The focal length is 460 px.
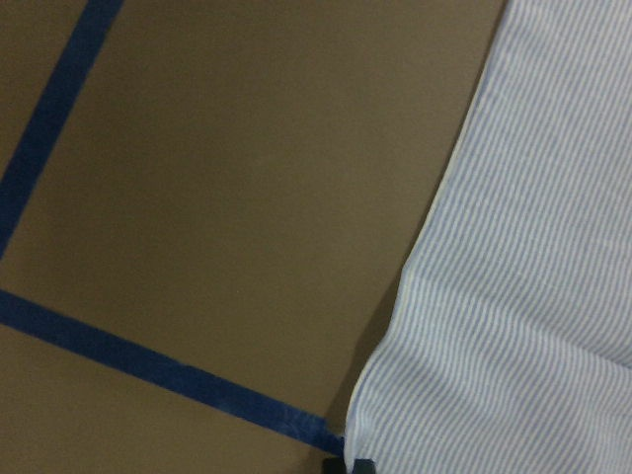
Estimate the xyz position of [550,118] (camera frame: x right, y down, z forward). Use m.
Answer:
(0.085, -0.044, 0.167)

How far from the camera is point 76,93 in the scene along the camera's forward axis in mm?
147

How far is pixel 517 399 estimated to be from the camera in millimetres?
165

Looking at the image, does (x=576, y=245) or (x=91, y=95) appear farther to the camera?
(x=576, y=245)

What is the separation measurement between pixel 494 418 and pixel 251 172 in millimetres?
121

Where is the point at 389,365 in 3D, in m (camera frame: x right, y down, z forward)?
(0.025, 0.044, 0.159)

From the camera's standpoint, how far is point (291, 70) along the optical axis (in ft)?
0.510

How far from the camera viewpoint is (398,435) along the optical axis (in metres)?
0.160

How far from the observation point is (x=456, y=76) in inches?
6.38

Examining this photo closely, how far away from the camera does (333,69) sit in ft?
0.515

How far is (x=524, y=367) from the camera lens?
163 millimetres

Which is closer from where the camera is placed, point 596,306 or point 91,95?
point 91,95

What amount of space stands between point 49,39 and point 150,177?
5.4 centimetres

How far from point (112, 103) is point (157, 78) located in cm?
1.7

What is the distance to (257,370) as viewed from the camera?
0.505ft

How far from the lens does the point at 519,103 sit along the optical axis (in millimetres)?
165

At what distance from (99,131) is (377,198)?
0.094 meters

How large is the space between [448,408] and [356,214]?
7.5 centimetres

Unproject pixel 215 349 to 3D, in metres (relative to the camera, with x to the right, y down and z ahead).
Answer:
(-0.033, 0.036, 0.152)

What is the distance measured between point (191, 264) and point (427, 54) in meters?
0.109

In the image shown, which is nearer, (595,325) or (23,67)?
(23,67)
